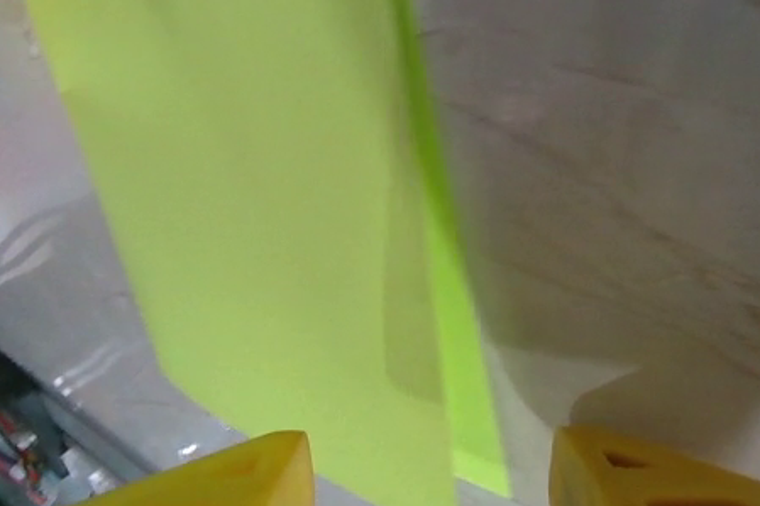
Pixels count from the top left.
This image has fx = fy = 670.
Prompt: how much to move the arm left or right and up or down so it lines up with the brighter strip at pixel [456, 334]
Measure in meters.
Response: Right: 0.004 m, up: 0.013 m.

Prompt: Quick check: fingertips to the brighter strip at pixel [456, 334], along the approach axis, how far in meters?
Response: 0.013 m.

